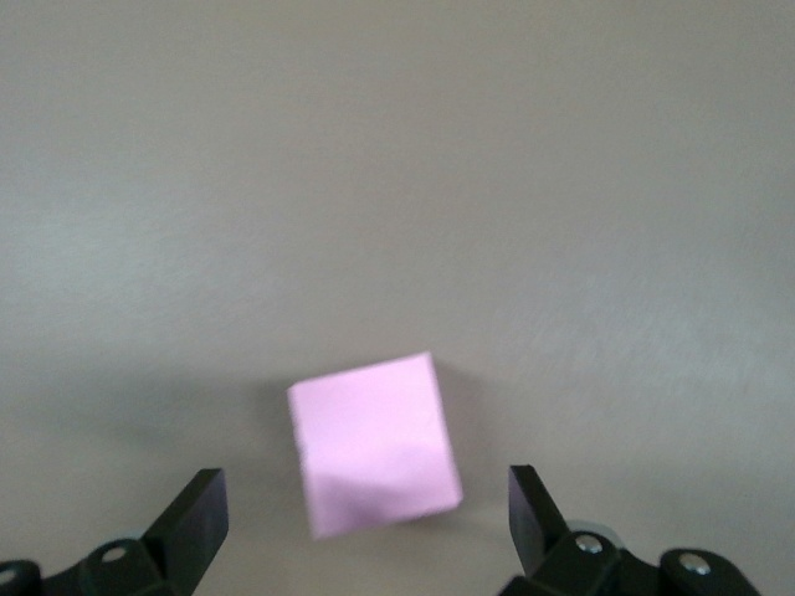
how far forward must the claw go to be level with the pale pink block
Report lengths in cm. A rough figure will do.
3

